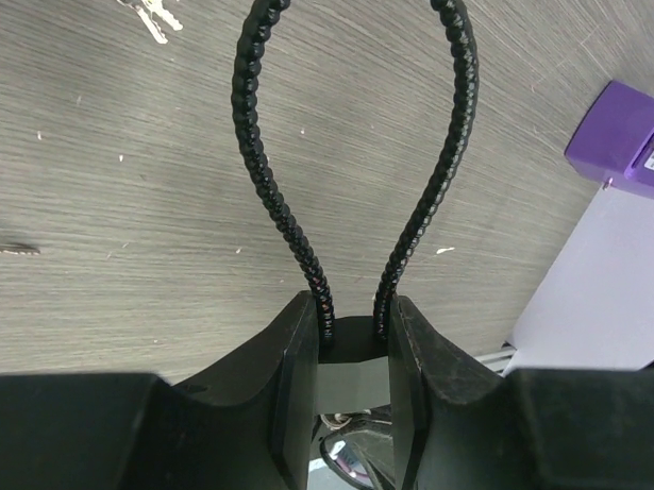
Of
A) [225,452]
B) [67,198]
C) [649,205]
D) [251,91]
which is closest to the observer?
[225,452]

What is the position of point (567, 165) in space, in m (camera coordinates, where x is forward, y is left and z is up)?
(0.518, -0.282, 0.093)

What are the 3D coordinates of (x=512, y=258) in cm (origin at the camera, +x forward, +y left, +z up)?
(55.4, -23.0, -1.7)

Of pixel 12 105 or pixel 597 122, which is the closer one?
pixel 12 105

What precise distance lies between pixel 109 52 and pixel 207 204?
3.71 inches

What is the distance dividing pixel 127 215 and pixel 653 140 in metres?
0.497

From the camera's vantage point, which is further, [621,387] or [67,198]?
[67,198]

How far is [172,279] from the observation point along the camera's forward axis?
0.287 meters

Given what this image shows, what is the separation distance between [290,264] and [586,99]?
0.369 metres

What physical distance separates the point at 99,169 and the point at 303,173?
0.121m

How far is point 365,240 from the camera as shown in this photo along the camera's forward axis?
37.4cm

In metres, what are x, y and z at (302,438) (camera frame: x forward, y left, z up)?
(0.107, 0.006, -0.045)

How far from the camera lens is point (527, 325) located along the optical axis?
70.7 centimetres

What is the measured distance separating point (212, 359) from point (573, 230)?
54.1 centimetres

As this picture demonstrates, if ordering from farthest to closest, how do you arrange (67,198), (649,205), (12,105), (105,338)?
1. (649,205)
2. (105,338)
3. (67,198)
4. (12,105)

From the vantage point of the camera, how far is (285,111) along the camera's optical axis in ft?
0.893

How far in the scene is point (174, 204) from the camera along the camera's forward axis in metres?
0.263

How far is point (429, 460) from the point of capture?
0.200ft

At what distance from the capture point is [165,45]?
0.219m

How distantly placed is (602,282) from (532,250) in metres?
0.148

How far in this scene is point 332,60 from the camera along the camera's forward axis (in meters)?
0.273

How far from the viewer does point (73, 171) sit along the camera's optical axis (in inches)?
8.84

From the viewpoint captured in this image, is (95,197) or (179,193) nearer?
(95,197)
